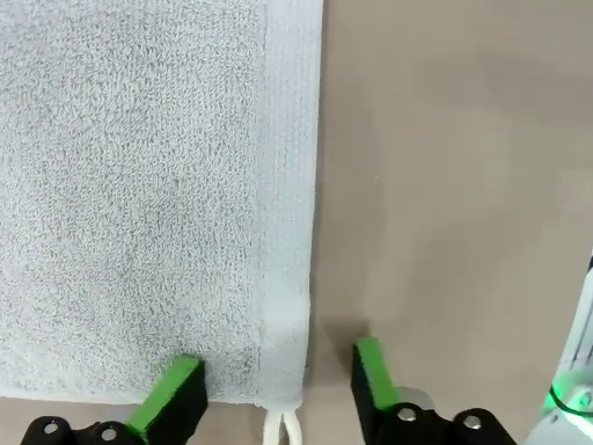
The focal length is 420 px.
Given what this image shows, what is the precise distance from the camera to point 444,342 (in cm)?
15.7

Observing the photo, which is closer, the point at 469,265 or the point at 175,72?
the point at 175,72

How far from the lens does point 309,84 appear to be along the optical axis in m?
0.123

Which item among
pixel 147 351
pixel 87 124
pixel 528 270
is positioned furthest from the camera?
pixel 528 270

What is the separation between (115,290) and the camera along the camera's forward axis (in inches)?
5.00

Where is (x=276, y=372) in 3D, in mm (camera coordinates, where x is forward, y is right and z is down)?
(145, -7, 54)

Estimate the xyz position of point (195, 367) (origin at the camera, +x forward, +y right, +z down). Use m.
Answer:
(0.126, -0.032, 0.046)

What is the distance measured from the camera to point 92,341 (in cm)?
13.0

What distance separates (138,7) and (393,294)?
0.127m

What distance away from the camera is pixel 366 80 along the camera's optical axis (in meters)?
0.126

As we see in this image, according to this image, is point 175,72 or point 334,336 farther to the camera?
point 334,336

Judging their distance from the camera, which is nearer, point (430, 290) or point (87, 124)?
point (87, 124)

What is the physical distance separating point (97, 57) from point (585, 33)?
0.186 m

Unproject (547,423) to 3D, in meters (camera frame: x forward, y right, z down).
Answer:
(0.361, 0.274, 0.211)

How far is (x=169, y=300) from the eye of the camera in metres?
0.131

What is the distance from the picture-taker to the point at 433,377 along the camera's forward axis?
16.0cm

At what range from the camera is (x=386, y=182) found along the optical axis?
135 millimetres

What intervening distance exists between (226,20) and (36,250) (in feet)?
0.308

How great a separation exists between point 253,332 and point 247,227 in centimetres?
3.7

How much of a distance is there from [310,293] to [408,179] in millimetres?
50

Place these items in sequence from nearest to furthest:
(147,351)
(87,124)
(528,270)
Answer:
1. (87,124)
2. (147,351)
3. (528,270)

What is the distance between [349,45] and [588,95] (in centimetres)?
11.0

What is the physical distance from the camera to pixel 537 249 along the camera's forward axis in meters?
0.155
